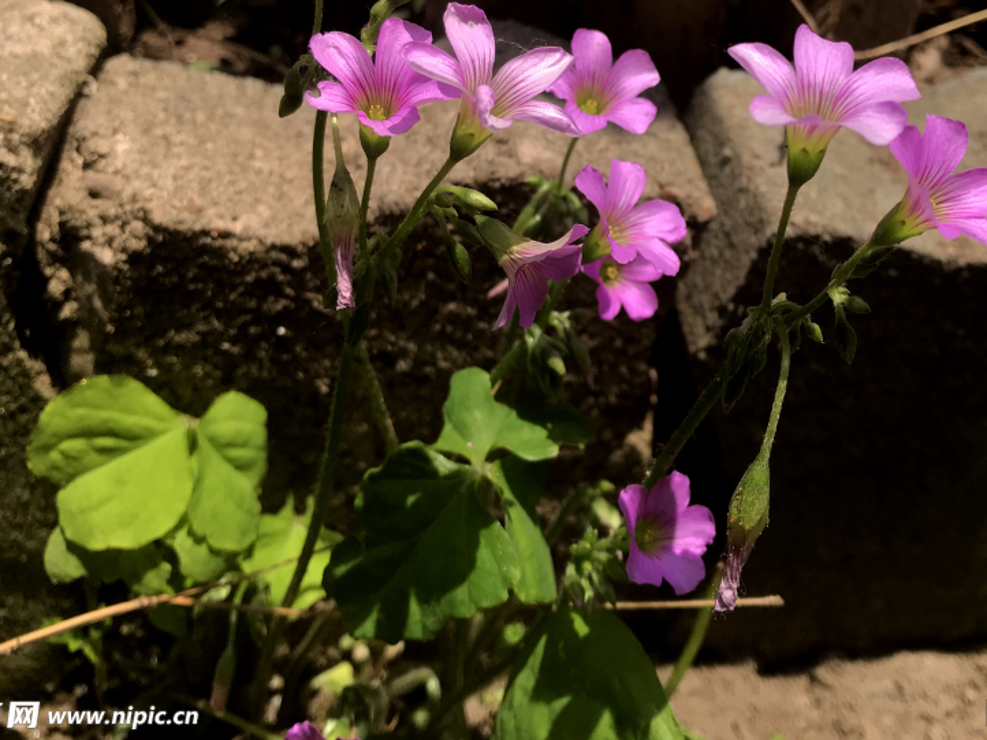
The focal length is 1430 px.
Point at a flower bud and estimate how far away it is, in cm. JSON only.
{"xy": [342, 223], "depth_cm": 16.3}
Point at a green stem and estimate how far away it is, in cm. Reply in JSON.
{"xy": [324, 473], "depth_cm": 19.2}
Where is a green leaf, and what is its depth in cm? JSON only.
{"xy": [420, 550], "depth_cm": 18.8}
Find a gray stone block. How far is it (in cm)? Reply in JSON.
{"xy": [253, 275], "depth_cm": 22.3}
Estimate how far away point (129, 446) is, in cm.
22.0
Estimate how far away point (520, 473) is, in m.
0.200
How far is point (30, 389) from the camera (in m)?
0.227
